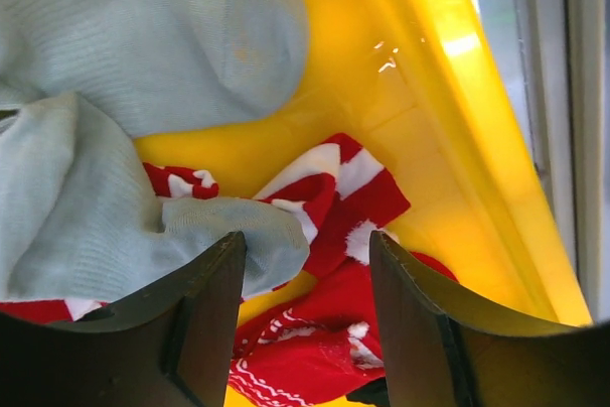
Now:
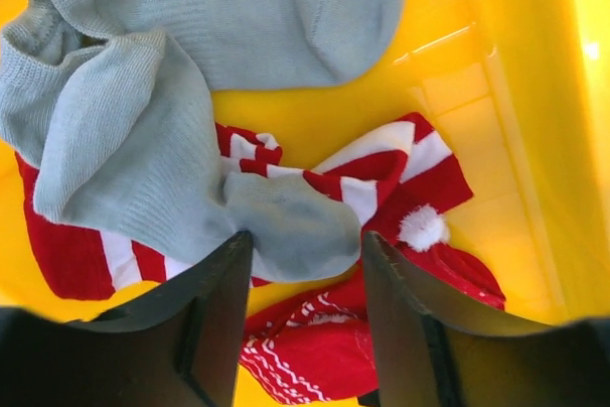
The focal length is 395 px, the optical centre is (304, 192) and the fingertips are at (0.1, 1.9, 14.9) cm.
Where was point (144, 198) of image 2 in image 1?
[91, 255]
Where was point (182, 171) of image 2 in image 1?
[117, 215]
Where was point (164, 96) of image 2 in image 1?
[86, 150]
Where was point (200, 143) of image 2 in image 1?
[129, 185]
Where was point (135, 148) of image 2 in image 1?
[69, 208]
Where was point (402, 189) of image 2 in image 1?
[341, 207]
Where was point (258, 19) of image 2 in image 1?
[171, 66]
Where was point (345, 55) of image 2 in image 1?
[260, 92]
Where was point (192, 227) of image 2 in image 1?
[143, 265]
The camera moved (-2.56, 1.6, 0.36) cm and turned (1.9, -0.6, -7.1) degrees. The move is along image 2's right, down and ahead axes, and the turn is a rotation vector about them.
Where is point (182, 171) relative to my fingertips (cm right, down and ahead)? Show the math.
Match in image 1: (117, 215)
Lens distortion: small
With the camera's turn undone = (117, 215) rotated by (-1.9, 0.6, 7.1) degrees = (120, 205)
Disparity in x = 120 - 182 = -62 px
Pixels from centre = 120 - 304 = -184 px
Depth = (focal length * move right - pixels from centre * move ahead) / disparity = (395 * (-2.56) - (-184) * 0.36) / (-62) = (-1011.2 - (-66.24)) / (-62) = -944.96 / (-62) = 15.2 cm
Right of the camera = (x - centre x) * depth / focal length = (182 - 304) * 15.2 / 395 = -4.7 cm
Down from the camera = (y - centre y) * depth / focal length = (171 - 192) * 15.2 / 395 = -0.8 cm
Offset = (right, down, depth) - fingertips = (-4.7, -0.8, 15.2) - (0.1, 1.9, 14.9) = (-4.8, -2.7, 0.3) cm
Would the fingertips close on that exact spot? no
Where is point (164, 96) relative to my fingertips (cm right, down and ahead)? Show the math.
Match in image 1: (86, 150)
Lens distortion: small
With the camera's turn undone = (86, 150) rotated by (-1.9, 0.6, 7.1) degrees = (98, 137)
Disparity in x = 98 - 164 = -66 px
Pixels from centre = 98 - 304 = -206 px
Depth = (focal length * move right - pixels from centre * move ahead) / disparity = (395 * (-2.56) - (-206) * 0.36) / (-66) = (-1011.2 - (-74.16)) / (-66) = -937.04 / (-66) = 14.2 cm
Right of the camera = (x - centre x) * depth / focal length = (164 - 304) * 14.2 / 395 = -5.0 cm
Down from the camera = (y - centre y) * depth / focal length = (96 - 192) * 14.2 / 395 = -3.5 cm
Offset = (right, down, depth) - fingertips = (-5.0, -3.5, 14.2) - (0.1, 1.9, 14.9) = (-5.1, -5.4, -0.7) cm
Would the fingertips close on that exact spot? no
